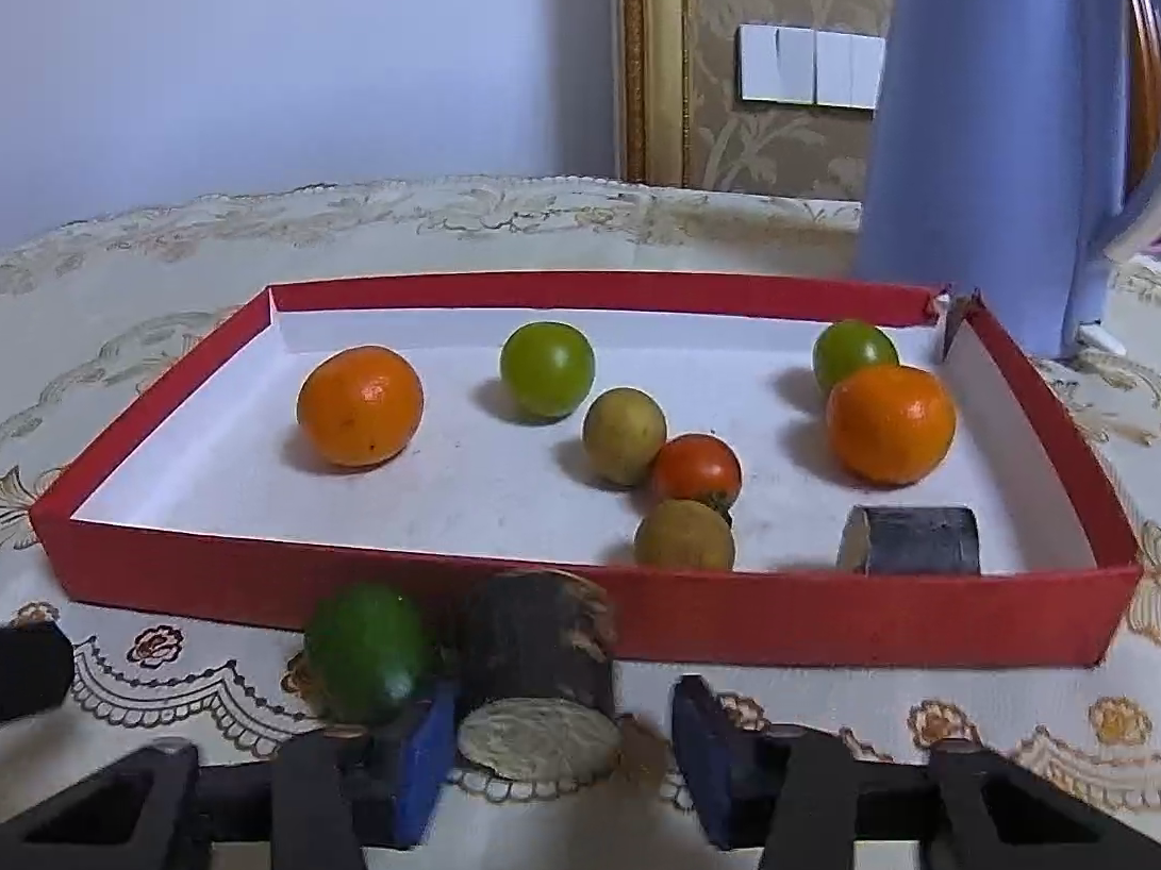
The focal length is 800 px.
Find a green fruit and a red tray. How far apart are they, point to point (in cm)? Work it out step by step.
Green fruit: at (546, 358), depth ≈ 27.7 cm
Red tray: at (197, 507), depth ≈ 25.8 cm
Offset in the image plane ≈ 13.2 cm
Depth offset = 27.7 − 25.8 = 1.9 cm
Straight-line distance = √(offset in the image plane² + depth offset²) = √(13.2² + 1.9²) = 13.3 cm
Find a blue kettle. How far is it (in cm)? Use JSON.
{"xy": [1000, 114], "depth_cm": 29.2}
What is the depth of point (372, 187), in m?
0.65
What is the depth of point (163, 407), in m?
0.27
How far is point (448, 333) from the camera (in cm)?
34.6
